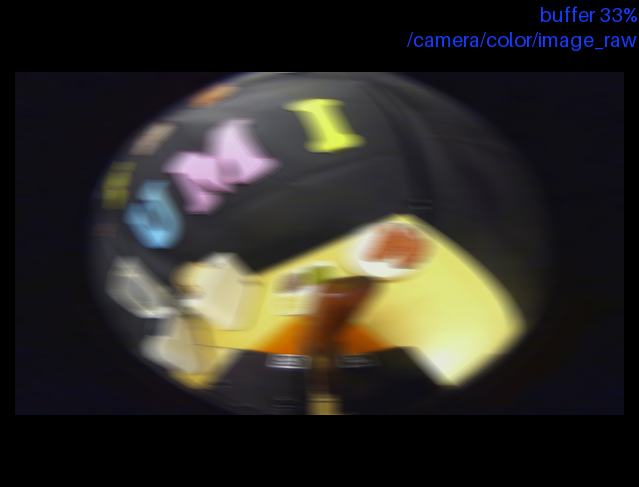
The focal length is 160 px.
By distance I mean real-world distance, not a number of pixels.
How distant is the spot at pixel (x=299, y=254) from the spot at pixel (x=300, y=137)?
50.8 cm
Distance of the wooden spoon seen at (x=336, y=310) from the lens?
6.8 cm
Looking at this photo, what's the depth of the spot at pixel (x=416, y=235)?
32.5 cm
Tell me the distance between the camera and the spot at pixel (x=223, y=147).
32.8 cm
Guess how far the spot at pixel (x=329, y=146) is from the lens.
41.8 cm
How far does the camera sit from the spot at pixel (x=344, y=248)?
44.1 cm
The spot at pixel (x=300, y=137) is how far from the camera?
38.2 cm
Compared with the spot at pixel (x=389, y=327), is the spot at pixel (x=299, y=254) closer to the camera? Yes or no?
no
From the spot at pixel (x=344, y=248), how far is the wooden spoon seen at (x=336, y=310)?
37.9 cm
